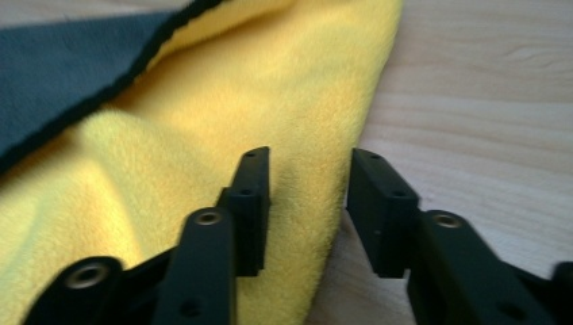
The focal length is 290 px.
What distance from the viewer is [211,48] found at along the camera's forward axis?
0.564 feet

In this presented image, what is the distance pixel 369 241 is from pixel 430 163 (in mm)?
62

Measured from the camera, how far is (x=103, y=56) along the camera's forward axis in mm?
167

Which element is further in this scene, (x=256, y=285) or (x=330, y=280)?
(x=330, y=280)

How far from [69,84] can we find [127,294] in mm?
145

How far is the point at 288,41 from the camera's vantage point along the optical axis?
167mm

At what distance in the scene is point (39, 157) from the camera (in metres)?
0.13

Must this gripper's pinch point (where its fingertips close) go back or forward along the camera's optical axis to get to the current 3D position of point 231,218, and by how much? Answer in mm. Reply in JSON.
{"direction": "back", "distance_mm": 40}

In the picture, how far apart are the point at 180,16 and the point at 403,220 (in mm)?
152

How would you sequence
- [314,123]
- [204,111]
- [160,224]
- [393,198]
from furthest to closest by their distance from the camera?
1. [204,111]
2. [314,123]
3. [160,224]
4. [393,198]

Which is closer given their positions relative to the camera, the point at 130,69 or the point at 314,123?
the point at 314,123

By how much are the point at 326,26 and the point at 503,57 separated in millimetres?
95

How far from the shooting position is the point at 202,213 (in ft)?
0.24

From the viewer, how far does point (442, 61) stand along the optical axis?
0.507 feet

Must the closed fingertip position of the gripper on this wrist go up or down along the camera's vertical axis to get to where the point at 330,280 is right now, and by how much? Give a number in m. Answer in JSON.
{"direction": "down", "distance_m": 0.035}

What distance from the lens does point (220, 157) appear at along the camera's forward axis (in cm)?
12.1

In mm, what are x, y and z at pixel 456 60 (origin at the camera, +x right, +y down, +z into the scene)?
(90, -54, 154)

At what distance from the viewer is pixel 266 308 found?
8.5cm

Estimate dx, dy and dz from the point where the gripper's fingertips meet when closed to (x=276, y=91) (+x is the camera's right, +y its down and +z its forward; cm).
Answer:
(-1.3, -4.3, 3.2)

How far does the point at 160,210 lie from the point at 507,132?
0.486ft

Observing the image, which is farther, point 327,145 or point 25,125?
point 25,125

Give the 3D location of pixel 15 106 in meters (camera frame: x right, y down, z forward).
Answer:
(-0.138, -0.029, 0.149)

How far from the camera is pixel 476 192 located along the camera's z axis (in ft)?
0.39

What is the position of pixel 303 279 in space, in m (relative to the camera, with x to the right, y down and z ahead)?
(0.006, 0.036, 0.090)

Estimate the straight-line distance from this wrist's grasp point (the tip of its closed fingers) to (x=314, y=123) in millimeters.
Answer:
26

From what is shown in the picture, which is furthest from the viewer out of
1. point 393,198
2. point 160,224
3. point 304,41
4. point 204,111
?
point 304,41

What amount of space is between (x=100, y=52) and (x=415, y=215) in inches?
7.30
